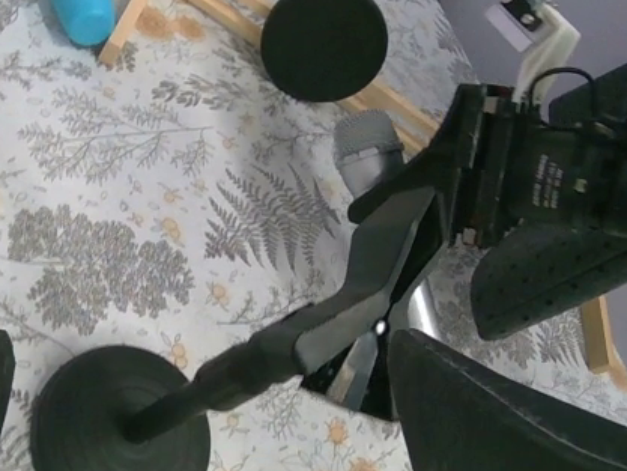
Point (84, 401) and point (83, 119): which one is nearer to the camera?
Point (84, 401) sits closer.
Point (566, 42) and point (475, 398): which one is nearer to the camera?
Point (475, 398) sits closer.
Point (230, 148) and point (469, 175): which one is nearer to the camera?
Point (469, 175) sits closer.
